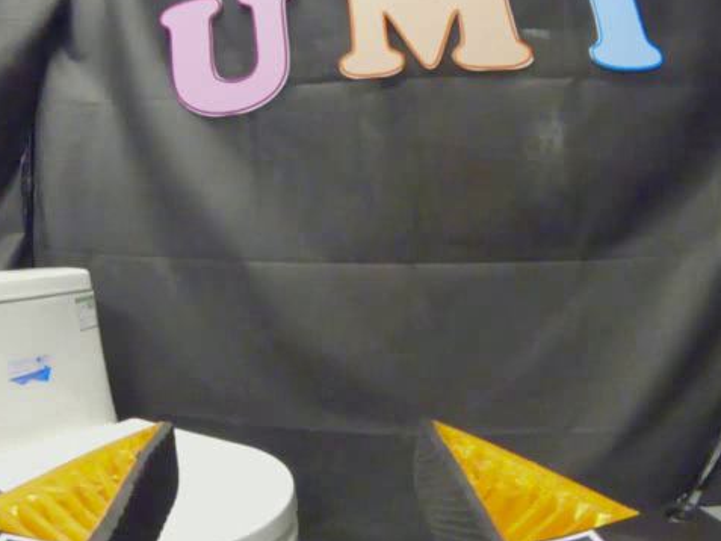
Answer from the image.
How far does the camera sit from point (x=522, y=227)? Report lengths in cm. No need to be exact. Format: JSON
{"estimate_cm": 78}

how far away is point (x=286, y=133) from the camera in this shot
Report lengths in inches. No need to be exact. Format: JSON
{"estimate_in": 33}

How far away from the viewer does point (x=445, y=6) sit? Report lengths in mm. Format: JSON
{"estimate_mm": 733}

